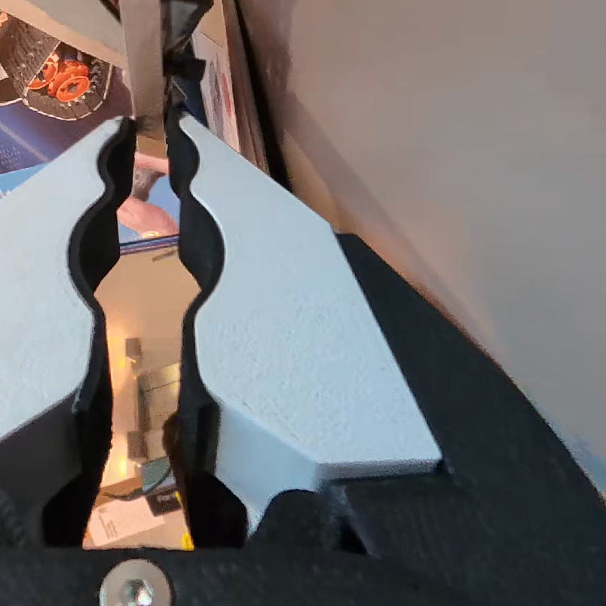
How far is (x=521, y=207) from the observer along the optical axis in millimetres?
63

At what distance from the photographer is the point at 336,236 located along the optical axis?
0.099m

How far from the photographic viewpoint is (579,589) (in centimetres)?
6.8

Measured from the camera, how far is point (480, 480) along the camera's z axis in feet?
0.242

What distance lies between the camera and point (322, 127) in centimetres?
11.9

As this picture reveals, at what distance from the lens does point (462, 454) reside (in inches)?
2.97

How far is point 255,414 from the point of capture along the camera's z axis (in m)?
0.073

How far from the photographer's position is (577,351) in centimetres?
6.5
